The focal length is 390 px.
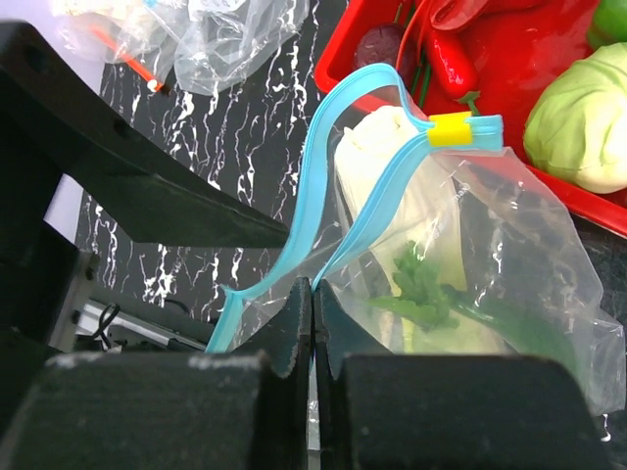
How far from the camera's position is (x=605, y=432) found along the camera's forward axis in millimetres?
283

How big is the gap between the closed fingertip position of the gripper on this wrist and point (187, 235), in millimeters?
65

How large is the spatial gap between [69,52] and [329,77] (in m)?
0.567

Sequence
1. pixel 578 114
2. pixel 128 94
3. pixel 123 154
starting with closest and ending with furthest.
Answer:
pixel 123 154, pixel 578 114, pixel 128 94

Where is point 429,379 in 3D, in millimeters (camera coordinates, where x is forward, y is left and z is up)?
(33, -10, -12)

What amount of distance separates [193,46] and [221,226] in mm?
413

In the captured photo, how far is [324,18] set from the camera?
1.452 ft

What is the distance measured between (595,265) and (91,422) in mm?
353

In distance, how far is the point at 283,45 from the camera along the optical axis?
47.0cm

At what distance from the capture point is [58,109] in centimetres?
11.8

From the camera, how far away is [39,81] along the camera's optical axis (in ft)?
0.372

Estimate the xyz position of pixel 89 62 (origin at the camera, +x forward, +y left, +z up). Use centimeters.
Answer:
(67.3, 40.4, 31.4)

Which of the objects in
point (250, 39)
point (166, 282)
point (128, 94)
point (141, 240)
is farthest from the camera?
point (128, 94)

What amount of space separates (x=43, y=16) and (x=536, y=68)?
0.727 m

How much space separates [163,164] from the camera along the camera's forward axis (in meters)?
0.145

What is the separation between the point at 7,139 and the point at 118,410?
12.8 centimetres

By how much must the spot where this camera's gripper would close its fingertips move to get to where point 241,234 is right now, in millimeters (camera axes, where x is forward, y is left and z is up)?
(21, 32, 21)

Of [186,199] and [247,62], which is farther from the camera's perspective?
[247,62]

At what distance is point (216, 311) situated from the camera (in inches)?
19.16

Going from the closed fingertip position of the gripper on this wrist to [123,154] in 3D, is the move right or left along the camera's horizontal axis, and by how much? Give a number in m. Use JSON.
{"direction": "left", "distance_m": 0.066}

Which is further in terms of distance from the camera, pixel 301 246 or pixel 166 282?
pixel 166 282

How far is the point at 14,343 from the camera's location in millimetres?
118

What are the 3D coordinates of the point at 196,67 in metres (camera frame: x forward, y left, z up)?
(0.478, 0.152, 0.216)

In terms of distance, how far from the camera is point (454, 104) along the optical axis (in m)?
0.353

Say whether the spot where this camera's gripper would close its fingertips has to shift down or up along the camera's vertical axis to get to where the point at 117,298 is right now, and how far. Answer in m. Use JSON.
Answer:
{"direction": "down", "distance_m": 0.073}

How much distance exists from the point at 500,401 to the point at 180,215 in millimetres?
149
